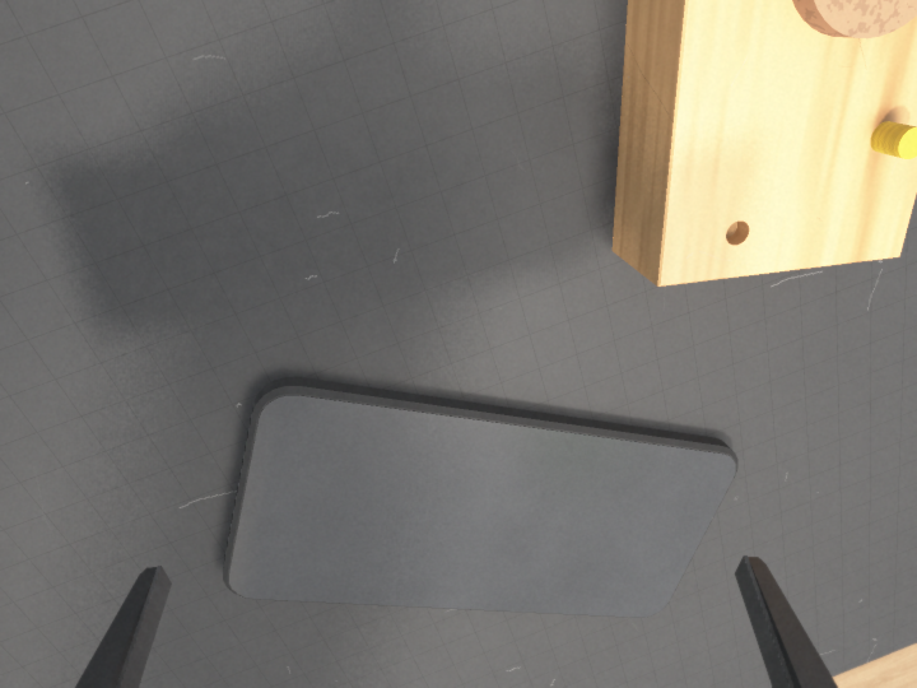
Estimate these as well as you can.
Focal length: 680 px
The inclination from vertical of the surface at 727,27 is 90°.
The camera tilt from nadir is 29°.
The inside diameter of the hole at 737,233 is 6 mm.
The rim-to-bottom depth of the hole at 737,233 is 5 mm.
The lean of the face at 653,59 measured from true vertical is 0°.
